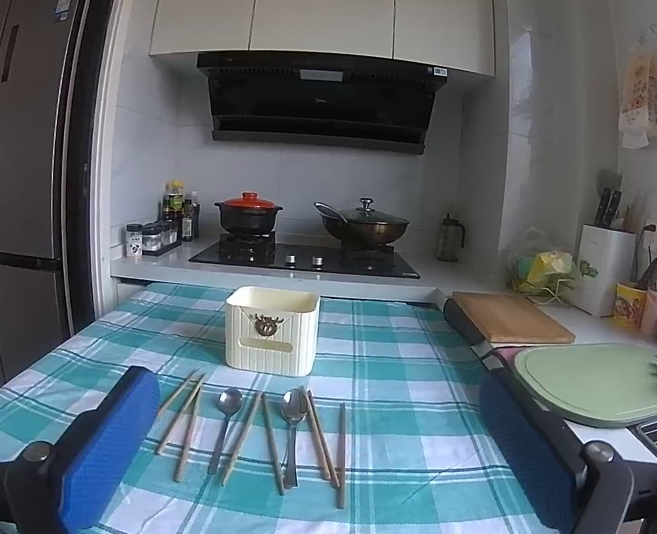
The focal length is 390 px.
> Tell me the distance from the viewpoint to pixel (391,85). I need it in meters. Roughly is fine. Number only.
1.3
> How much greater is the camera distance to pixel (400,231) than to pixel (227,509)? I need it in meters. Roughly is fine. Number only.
1.0
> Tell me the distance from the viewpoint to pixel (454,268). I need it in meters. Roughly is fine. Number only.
1.4
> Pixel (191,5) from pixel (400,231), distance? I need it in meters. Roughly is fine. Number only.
1.1
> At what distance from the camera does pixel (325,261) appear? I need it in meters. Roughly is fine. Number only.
1.4
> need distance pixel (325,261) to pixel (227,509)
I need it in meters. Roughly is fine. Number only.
1.0
